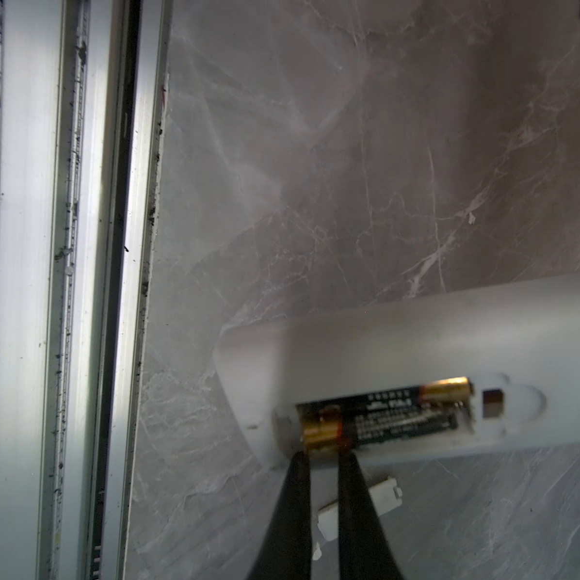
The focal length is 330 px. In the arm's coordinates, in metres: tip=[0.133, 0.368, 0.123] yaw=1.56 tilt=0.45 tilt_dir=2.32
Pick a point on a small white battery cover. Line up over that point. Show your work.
Small white battery cover: pixel (383, 495)
Going straight down, the gripper lands at: (266, 341)
Gap right in the image ~ 0.078 m
Gap up in the image ~ -0.116 m
Image right, in the arm's axes = (cos(yaw), sin(yaw)) = (cos(1.56), sin(1.56)) = (0.011, 1.000)
Image up, in the arm's axes = (-sin(yaw), cos(yaw)) = (-1.000, 0.011)
Move = gap right * image right + gap up * image up = 0.078 * (0.011, 1.000) + (-0.116) * (-1.000, 0.011) = (0.117, 0.077) m
Goal = tip + move = (0.133, 0.368) + (0.117, 0.077) = (0.250, 0.445) m
Length of the move = sqrt(0.117**2 + 0.077**2) = 0.140 m
Already lined up (within 0.02 m)? 0.140 >= 0.02, so no
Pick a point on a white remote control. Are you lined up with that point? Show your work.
White remote control: pixel (505, 343)
Going straight down, the gripper lands at: (266, 341)
Gap right in the image ~ 0.035 m
Gap up in the image ~ 0.039 m
Image right, in the arm's axes = (cos(yaw), sin(yaw)) = (cos(1.56), sin(1.56)) = (0.011, 1.000)
Image up, in the arm's axes = (-sin(yaw), cos(yaw)) = (-1.000, 0.011)
Move = gap right * image right + gap up * image up = 0.035 * (0.011, 1.000) + 0.039 * (-1.000, 0.011) = (-0.039, 0.035) m
Goal = tip + move = (0.133, 0.368) + (-0.039, 0.035) = (0.094, 0.403) m
Length of the move = sqrt((-0.039)**2 + 0.035**2) = 0.052 m
Lined up (within 0.02 m)? 0.052 >= 0.02, so no
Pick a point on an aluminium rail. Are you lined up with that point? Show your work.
Aluminium rail: pixel (27, 253)
Going straight down, the gripper lands at: (266, 341)
Gap right in the image ~ -0.111 m
Gap up in the image ~ 0.052 m
Image right, in the arm's axes = (cos(yaw), sin(yaw)) = (cos(1.56), sin(1.56)) = (0.011, 1.000)
Image up, in the arm's axes = (-sin(yaw), cos(yaw)) = (-1.000, 0.011)
Move = gap right * image right + gap up * image up = -0.111 * (0.011, 1.000) + 0.052 * (-1.000, 0.011) = (-0.053, -0.110) m
Goal = tip + move = (0.133, 0.368) + (-0.053, -0.110) = (0.080, 0.258) m
Length of the move = sqrt((-0.053)**2 + (-0.110)**2) = 0.122 m
Lined up (within 0.02 m)? 0.122 >= 0.02, so no
